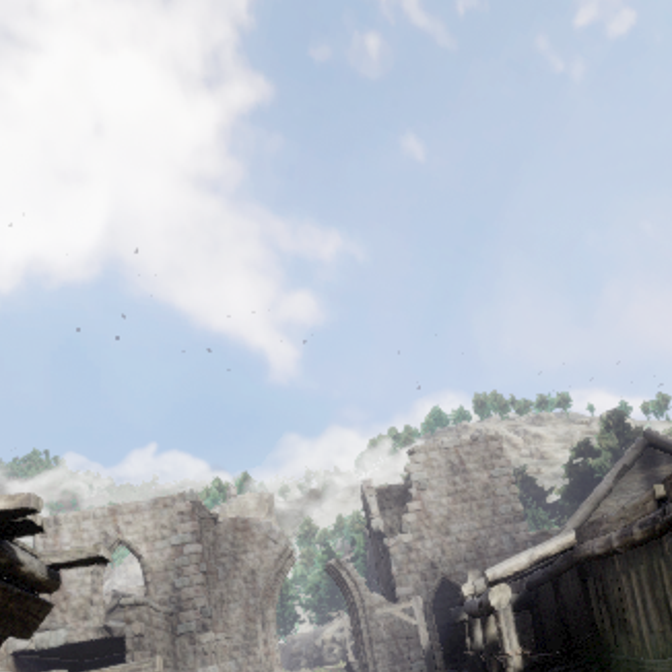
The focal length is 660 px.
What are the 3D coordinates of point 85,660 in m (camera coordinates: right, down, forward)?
(-8.91, 11.80, 23.49)

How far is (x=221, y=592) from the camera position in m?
24.9

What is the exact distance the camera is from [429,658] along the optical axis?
19297mm

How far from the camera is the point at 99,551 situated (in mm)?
7222

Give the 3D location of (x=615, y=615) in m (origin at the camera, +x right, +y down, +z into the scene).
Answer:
(5.88, 5.88, 12.44)

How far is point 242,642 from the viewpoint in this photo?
24.0 m

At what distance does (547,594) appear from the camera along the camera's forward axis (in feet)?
56.2

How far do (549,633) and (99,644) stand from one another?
13.9 m

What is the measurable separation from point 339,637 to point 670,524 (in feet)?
184

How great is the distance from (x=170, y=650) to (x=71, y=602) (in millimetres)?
4441

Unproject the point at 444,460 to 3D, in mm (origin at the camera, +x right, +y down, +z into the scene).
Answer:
(4755, 5511, 27679)

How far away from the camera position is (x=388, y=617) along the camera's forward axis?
80.1 feet

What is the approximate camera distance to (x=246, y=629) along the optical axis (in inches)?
955

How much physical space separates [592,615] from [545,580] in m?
3.41

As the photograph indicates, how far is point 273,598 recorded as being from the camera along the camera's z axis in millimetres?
24934

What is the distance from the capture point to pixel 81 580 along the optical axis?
24.9 meters
